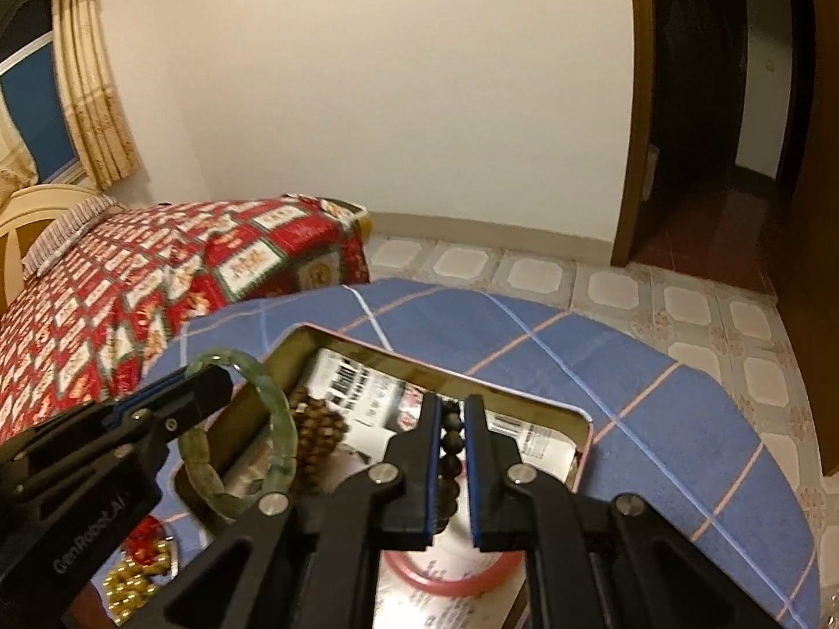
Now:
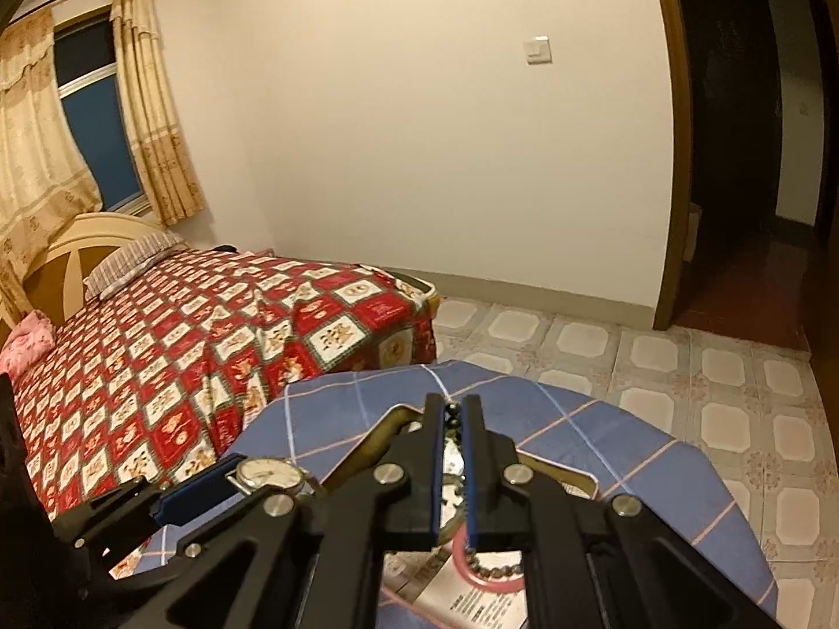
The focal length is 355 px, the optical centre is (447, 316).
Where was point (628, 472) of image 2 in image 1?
[624, 406]
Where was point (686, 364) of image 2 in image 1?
[647, 301]
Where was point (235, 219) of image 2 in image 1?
[170, 175]
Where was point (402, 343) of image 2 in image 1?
[327, 269]
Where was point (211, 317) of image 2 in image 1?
[129, 267]
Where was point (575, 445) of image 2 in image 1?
[546, 373]
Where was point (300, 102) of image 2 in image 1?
[236, 45]
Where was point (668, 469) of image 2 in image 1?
[677, 402]
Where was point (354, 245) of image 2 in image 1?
[292, 190]
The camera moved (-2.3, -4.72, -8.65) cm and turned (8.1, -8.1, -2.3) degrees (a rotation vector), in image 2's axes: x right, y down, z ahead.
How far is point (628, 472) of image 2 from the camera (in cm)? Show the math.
Same point in image 1: (624, 406)
Lens distortion: too large to triangulate
Depth ≈ 25.4 cm
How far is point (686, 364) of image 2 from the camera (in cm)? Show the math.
Same point in image 1: (647, 301)
Lens distortion: too large to triangulate
Depth ≈ 107.3 cm
